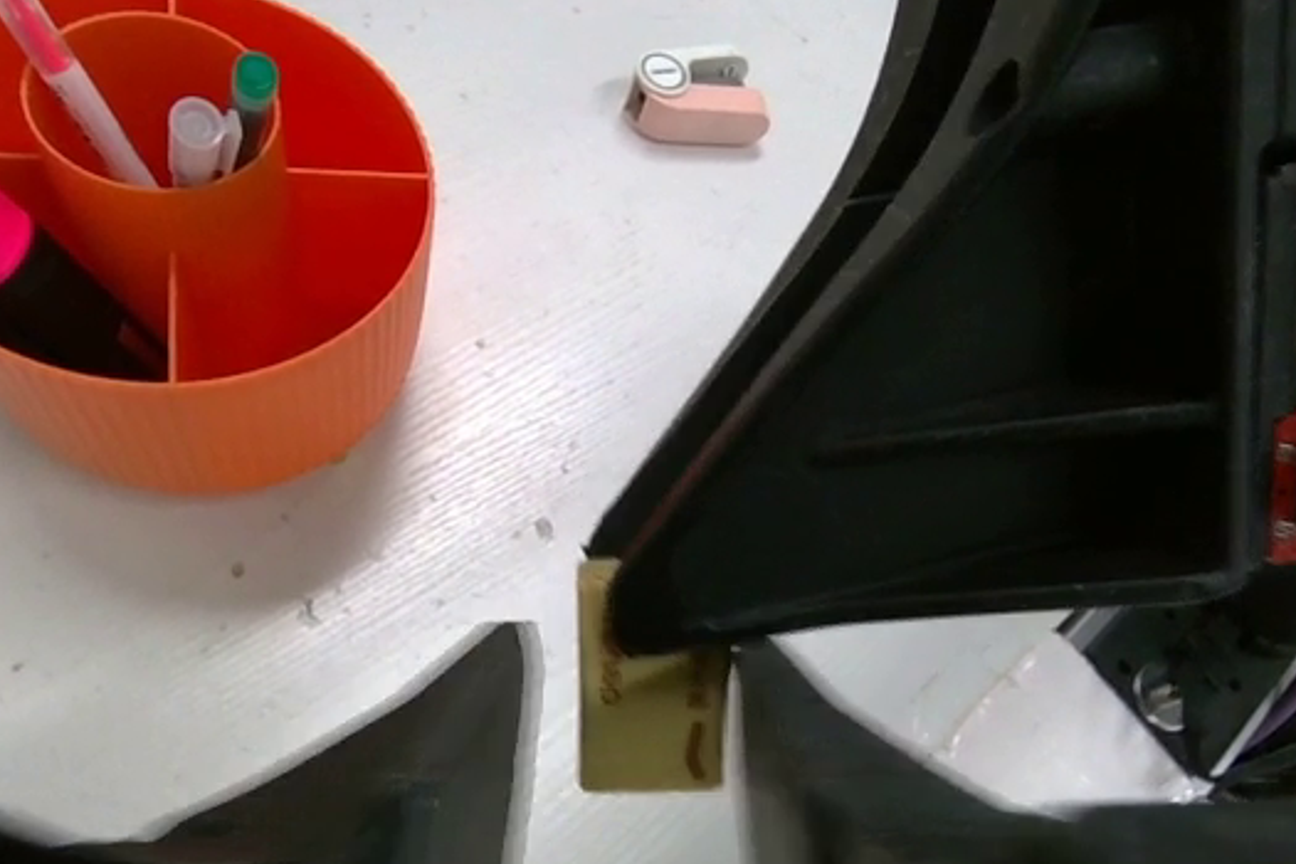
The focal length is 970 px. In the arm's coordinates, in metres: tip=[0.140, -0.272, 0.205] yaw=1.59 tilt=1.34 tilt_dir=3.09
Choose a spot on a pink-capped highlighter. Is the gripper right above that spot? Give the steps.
Pink-capped highlighter: pixel (72, 327)
Where the gripper would land: (630, 645)
Gap right in the image ≈ -0.135 m
Gap up in the image ≈ 0.119 m
Image right, in the arm's axes = (cos(yaw), sin(yaw)) = (cos(1.59), sin(1.59)) = (-0.019, 1.000)
Image up, in the arm's axes = (-sin(yaw), cos(yaw)) = (-1.000, -0.019)
Move = gap right * image right + gap up * image up = -0.135 * (-0.019, 1.000) + 0.119 * (-1.000, -0.019) = (-0.116, -0.137) m
Target = tip + move = (0.140, -0.272) + (-0.116, -0.137) = (0.024, -0.409) m
Length of the move = sqrt((-0.116)^2 + (-0.137)^2) = 0.180 m
Lined up (within 0.02 m)? 0.180 >= 0.02, so no
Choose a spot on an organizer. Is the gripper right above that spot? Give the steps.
Organizer: pixel (280, 272)
Where the gripper would land: (630, 645)
Gap right in the image ≈ -0.085 m
Gap up in the image ≈ 0.154 m
Image right, in the arm's axes = (cos(yaw), sin(yaw)) = (cos(1.59), sin(1.59)) = (-0.019, 1.000)
Image up, in the arm's axes = (-sin(yaw), cos(yaw)) = (-1.000, -0.019)
Move = gap right * image right + gap up * image up = -0.085 * (-0.019, 1.000) + 0.154 * (-1.000, -0.019) = (-0.152, -0.088) m
Target = tip + move = (0.140, -0.272) + (-0.152, -0.088) = (-0.012, -0.360) m
Length of the move = sqrt((-0.152)^2 + (-0.088)^2) = 0.176 m
Lined up (within 0.02 m)? 0.176 >= 0.02, so no
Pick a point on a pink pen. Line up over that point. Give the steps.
Pink pen: pixel (16, 6)
Where the gripper would land: (630, 645)
Gap right in the image ≈ -0.142 m
Gap up in the image ≈ 0.166 m
Image right, in the arm's axes = (cos(yaw), sin(yaw)) = (cos(1.59), sin(1.59)) = (-0.019, 1.000)
Image up, in the arm's axes = (-sin(yaw), cos(yaw)) = (-1.000, -0.019)
Move = gap right * image right + gap up * image up = -0.142 * (-0.019, 1.000) + 0.166 * (-1.000, -0.019) = (-0.163, -0.145) m
Target = tip + move = (0.140, -0.272) + (-0.163, -0.145) = (-0.023, -0.417) m
Length of the move = sqrt((-0.163)^2 + (-0.145)^2) = 0.218 m
Lined up before moving (within 0.02 m)? 0.218 >= 0.02, so no
